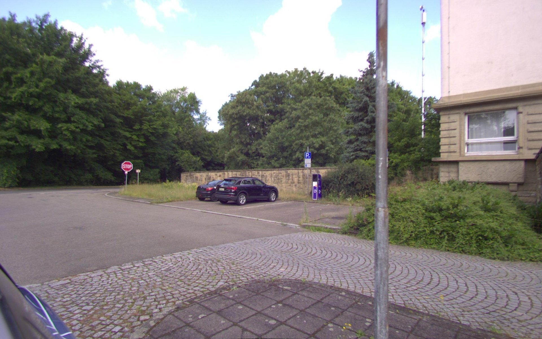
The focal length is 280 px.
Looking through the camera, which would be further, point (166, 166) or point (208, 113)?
point (208, 113)

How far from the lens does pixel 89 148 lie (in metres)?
41.0

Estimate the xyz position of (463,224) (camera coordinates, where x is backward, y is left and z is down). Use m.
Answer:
(-6.53, -4.56, 1.26)

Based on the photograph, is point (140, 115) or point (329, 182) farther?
point (140, 115)

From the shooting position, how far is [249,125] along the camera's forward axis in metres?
49.8

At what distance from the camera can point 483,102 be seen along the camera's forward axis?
12129mm

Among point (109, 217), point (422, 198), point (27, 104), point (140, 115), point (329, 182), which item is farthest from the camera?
point (140, 115)

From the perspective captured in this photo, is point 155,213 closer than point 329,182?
Yes

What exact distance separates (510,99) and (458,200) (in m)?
7.68

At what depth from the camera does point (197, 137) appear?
2508 inches

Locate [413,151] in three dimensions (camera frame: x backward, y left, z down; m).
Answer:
(-19.49, -10.13, -1.15)

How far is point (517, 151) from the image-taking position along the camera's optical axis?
453 inches

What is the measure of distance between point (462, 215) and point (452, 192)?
68.4 inches

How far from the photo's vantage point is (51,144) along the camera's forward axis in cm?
3039

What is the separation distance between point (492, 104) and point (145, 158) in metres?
49.5

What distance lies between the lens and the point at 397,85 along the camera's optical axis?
1.90 metres

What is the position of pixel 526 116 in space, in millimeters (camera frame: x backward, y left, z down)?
(-11207, -10325, -2004)

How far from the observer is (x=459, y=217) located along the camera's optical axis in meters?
6.78

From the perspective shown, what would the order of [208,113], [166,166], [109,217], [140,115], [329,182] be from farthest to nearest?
[208,113] > [166,166] > [140,115] > [329,182] > [109,217]

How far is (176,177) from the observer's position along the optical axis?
64.2m

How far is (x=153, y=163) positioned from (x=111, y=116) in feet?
41.5

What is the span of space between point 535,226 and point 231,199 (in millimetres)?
12307

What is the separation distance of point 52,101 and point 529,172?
42763 mm
